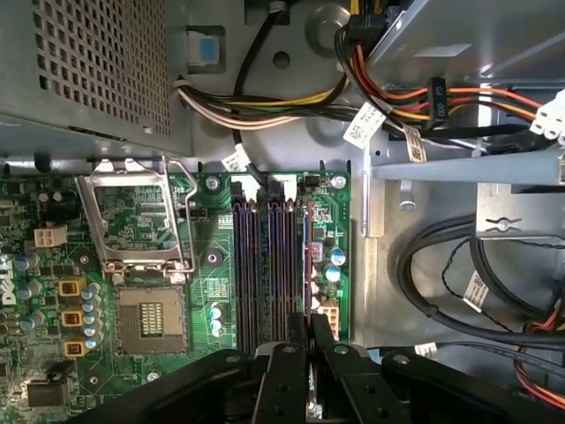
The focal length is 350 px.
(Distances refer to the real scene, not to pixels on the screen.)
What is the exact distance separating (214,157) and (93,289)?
10.4 centimetres

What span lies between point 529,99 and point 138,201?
0.221m

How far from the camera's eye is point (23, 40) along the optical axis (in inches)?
2.70

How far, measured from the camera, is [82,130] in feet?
0.302

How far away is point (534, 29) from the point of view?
0.391ft

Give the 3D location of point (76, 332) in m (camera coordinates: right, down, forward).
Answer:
(-0.124, 0.070, 0.207)

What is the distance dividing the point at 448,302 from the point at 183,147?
0.188m

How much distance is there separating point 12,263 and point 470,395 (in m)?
0.237

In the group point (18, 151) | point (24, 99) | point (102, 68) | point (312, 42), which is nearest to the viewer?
point (24, 99)

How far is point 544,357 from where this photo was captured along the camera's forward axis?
21.8 cm

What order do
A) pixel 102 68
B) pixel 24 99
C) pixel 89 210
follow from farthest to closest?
pixel 89 210 > pixel 102 68 > pixel 24 99

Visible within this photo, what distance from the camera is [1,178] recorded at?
196 mm

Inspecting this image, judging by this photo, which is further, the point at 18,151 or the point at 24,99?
the point at 18,151

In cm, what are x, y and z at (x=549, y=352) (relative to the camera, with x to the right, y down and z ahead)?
(16.7, 8.6, 21.7)

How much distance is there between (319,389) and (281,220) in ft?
0.321

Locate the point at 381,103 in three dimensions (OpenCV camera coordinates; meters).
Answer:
(0.047, -0.053, 0.165)

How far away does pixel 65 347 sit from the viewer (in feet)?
0.659

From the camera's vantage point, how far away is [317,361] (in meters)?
0.120

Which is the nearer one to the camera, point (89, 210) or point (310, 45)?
point (89, 210)

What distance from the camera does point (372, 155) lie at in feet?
0.670

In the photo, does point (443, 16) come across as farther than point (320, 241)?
No

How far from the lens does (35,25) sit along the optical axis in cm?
7.2

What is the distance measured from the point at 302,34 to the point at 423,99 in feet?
0.258
